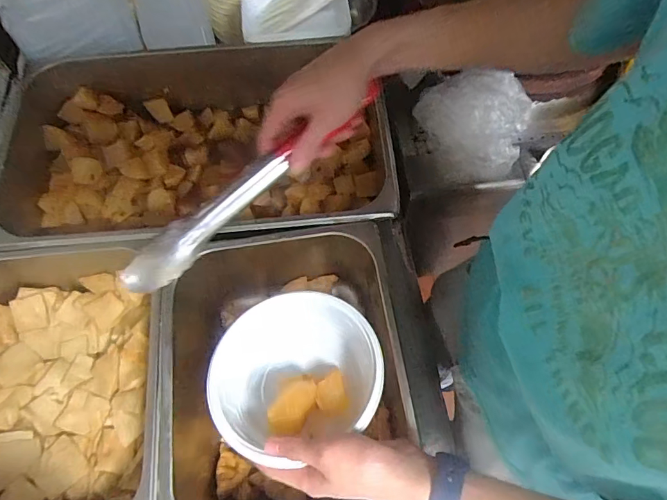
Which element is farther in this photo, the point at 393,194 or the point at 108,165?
the point at 108,165

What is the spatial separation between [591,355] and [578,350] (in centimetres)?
1.4

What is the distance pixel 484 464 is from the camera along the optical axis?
0.53m

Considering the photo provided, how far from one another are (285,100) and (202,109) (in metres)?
0.43

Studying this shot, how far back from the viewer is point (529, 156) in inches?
26.80

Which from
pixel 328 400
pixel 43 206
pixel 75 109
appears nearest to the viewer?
pixel 328 400

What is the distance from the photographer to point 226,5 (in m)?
0.79

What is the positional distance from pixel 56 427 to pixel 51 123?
18.21 inches

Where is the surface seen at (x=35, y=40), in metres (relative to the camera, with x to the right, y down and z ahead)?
(-0.468, -0.329, 0.688)

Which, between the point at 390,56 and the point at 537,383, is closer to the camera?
the point at 537,383

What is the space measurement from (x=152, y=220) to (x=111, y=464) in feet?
1.10

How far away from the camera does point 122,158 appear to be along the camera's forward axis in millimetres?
698

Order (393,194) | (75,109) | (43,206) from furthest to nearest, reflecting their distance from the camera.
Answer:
(75,109), (43,206), (393,194)

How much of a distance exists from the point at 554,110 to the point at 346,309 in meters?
0.59

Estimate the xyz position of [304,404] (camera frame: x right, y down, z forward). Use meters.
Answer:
(-0.027, 0.148, 0.419)

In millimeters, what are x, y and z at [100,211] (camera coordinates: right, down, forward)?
(-352, -58, 661)

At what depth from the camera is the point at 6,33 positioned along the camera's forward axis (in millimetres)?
671

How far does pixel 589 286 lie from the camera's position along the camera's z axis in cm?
29.1

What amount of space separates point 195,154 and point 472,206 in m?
0.48

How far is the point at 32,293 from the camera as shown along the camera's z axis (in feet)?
1.92

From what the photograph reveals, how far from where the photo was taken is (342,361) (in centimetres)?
48.0

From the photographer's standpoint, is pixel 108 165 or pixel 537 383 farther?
pixel 108 165

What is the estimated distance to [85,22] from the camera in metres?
0.69
